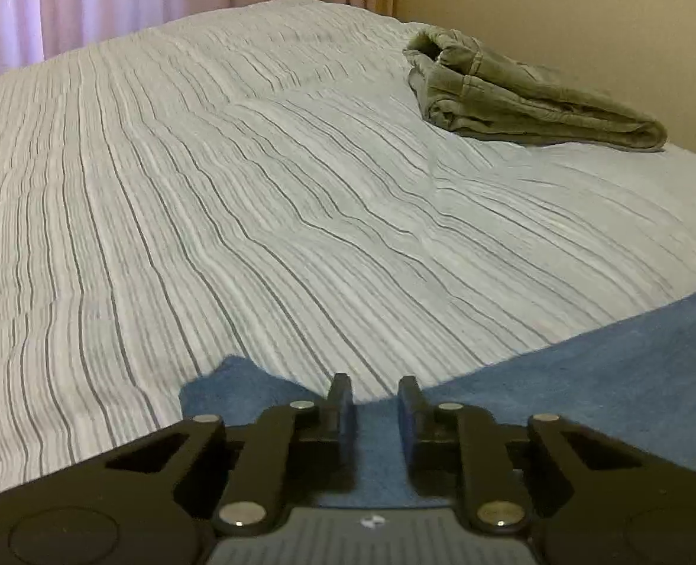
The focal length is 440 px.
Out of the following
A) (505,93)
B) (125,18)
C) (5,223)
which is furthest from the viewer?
(125,18)

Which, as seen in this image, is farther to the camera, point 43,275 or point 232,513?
point 43,275

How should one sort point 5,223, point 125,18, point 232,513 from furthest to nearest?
point 125,18 → point 5,223 → point 232,513

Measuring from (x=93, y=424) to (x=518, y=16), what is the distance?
1.560 meters

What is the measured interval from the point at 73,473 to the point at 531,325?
0.191m

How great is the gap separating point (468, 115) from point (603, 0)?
106.9 cm

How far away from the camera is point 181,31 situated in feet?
2.397

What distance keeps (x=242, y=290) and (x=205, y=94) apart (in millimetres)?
338

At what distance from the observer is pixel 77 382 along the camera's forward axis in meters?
0.166

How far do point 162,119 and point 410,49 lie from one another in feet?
0.986

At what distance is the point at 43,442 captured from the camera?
139mm

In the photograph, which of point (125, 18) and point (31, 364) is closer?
point (31, 364)

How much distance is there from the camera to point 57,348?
182 mm

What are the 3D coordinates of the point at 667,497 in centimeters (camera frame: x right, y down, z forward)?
(5.3, 3.6, 5.4)

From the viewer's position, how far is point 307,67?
524 millimetres

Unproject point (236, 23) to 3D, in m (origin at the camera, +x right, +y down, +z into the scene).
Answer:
(-0.212, -0.481, 0.707)

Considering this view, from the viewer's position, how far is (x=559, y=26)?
43.41 inches

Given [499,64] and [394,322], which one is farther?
[499,64]

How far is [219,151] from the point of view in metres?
0.343

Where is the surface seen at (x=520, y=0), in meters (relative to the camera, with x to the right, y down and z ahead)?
(0.553, -0.940, 1.164)

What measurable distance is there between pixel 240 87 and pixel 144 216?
0.881ft

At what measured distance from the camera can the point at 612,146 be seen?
0.380m

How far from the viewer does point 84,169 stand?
1.067ft
